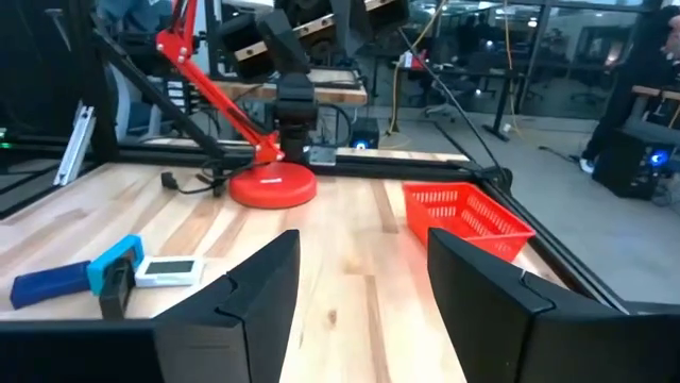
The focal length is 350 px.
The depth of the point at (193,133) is 25.1 inches.
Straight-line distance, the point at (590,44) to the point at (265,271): 213.4 inches.
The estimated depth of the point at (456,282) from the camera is 3.3 inches.
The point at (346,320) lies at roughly 13.3 inches from the camera.
